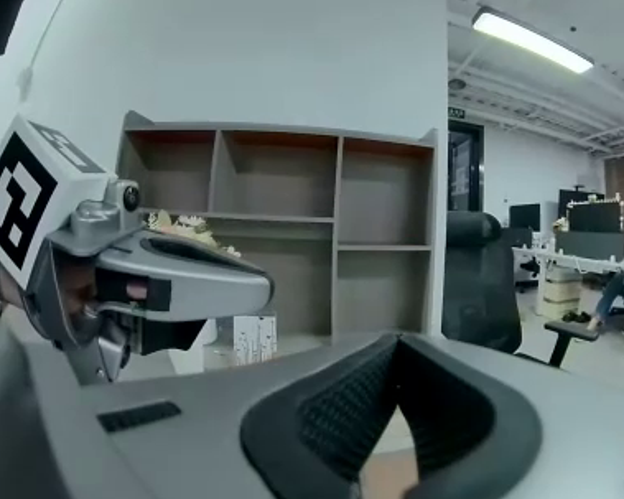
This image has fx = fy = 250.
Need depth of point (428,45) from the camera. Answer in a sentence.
From the viewpoint of this photo, point (428,45) is 630 millimeters away.
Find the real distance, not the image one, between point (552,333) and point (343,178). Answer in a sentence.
Between point (552,333) and point (343,178), the distance is 2581 millimeters.
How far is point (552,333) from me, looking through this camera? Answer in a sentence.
Measured from the camera, point (552,333) is 1632 millimeters away.
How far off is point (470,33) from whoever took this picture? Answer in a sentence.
In camera coordinates, point (470,33) has a depth of 1430 millimeters.
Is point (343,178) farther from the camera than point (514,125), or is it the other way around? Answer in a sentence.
Comparing how far point (343,178) and point (514,125) are from the camera, the farther is point (514,125).
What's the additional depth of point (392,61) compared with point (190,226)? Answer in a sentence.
The difference in camera distance, point (392,61) minus point (190,226), is 177 millimeters.
